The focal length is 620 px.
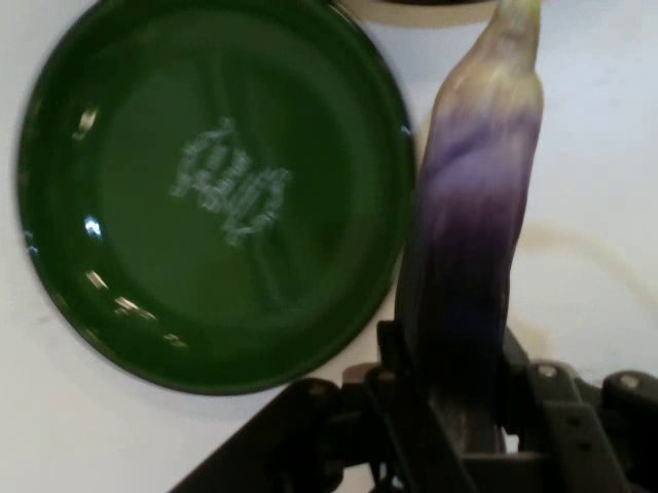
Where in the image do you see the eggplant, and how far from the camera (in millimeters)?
(476,216), 148 millimeters

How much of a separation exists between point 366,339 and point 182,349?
0.105m

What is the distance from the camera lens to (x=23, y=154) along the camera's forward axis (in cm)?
34.6

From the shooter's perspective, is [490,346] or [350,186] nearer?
[490,346]

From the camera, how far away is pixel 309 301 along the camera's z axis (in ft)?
1.118

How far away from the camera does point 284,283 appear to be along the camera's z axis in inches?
13.65

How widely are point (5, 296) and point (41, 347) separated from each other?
0.039 meters

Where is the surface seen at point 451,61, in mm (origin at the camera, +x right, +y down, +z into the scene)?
(61, -93, 314)

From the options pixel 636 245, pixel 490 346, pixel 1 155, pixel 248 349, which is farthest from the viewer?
pixel 1 155

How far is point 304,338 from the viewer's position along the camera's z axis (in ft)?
1.099

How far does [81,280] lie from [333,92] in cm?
18.0

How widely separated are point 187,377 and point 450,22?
0.233 m

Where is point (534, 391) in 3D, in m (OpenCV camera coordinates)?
(0.041, 0.030, 0.127)

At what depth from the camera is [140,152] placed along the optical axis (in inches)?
13.97

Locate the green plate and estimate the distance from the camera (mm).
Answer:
(134,123), 353 mm

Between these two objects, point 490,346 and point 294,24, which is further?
point 294,24

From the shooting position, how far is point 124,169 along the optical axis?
0.358 metres

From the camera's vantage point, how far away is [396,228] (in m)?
0.308

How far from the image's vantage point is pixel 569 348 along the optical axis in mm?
320
